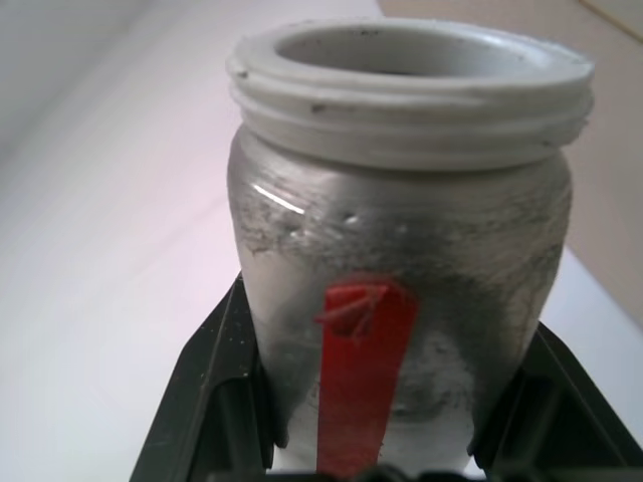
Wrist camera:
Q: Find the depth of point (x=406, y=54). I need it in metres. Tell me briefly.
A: Close to 0.06 meters.
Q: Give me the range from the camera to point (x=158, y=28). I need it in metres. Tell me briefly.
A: Roughly 0.83 meters.
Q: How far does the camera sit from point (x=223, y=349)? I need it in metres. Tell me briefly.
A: About 0.06 meters from the camera.
